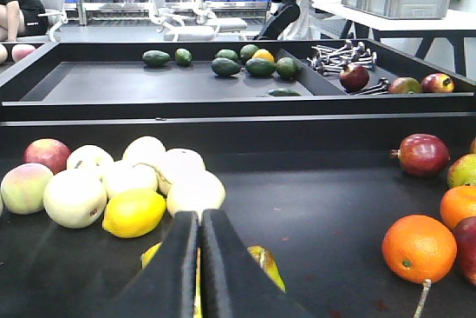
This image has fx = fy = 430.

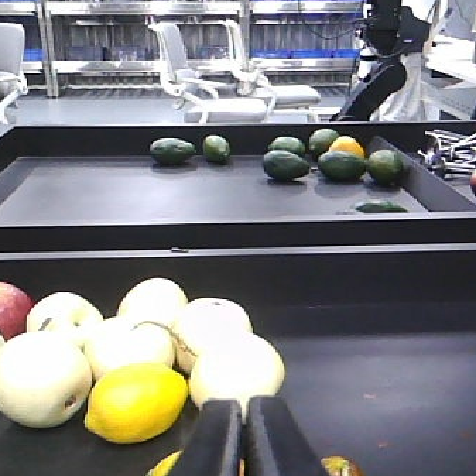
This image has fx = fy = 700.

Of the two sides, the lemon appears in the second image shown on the left.
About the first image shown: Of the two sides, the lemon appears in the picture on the left.
